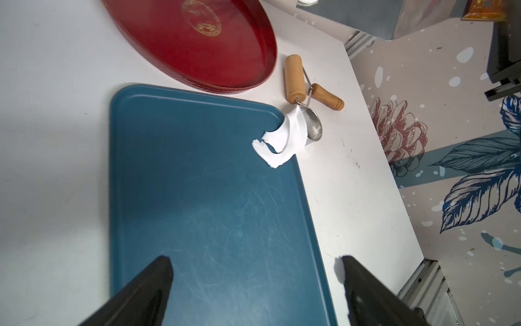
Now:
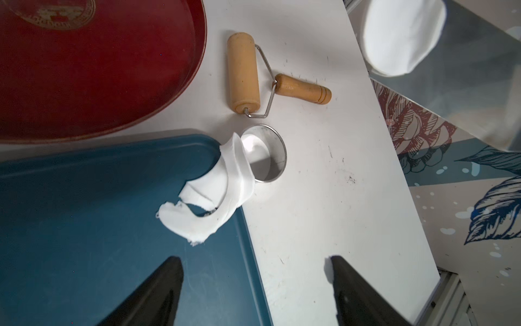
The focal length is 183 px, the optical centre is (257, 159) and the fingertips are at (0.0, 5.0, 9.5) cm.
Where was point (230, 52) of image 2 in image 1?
[287, 66]
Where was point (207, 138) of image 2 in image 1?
[276, 110]
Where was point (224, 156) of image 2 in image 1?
[290, 119]
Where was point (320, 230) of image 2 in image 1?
[338, 191]
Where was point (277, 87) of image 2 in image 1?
[313, 91]
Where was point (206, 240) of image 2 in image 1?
[277, 167]
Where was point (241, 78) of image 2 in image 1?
[296, 79]
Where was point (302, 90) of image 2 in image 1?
[327, 96]
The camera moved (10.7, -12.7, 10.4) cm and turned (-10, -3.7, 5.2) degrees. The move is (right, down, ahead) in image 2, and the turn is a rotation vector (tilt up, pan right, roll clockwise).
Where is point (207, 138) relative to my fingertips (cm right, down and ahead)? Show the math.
Match in image 1: (276, 110)
Lens distortion: small
Without the rotation = (276, 110) rotated by (10, 3.7, -5.2) degrees = (283, 71)
Parallax in x = 283 − 207 = 76 px
Pixels from centre = 283 − 257 = 26 px
Depth = (focal length × move right − pixels from centre × move ahead) ÷ parallax = (183 × 10.7 − 26 × 10.4) ÷ 76 = (1958.1 − 270.4) ÷ 76 = 1687.7 ÷ 76 = 22.2 cm
Right of the camera ≈ -6.0 cm
Down from the camera ≈ -2.3 cm
Offset = (right, down, depth) − fingertips = (-6.0, -2.3, 22.2) − (0.0, 5.0, 9.5) = (-6.0, -7.3, 12.7) cm
Between the fingers? no
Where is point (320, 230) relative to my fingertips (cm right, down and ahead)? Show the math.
Match in image 1: (338, 191)
Lens distortion: small
Without the rotation = (338, 191) rotated by (10, 3.7, -5.2) degrees = (353, 151)
Parallax in y = 151 − 230 = -79 px
Pixels from centre = 151 − 159 = -8 px
Depth = (focal length × move down − pixels from centre × move ahead) ÷ parallax = (183 × (-12.7) − (-8) × 10.4) ÷ (-79) = (-2324.1 − (-83.2)) ÷ (-79) = -2240.9 ÷ (-79) = 28.4 cm
Right of the camera ≈ 9.8 cm
Down from the camera ≈ 10.3 cm
Offset = (right, down, depth) − fingertips = (9.8, 10.3, 28.4) − (0.0, 5.0, 9.5) = (9.8, 5.3, 18.9) cm
Between the fingers? no
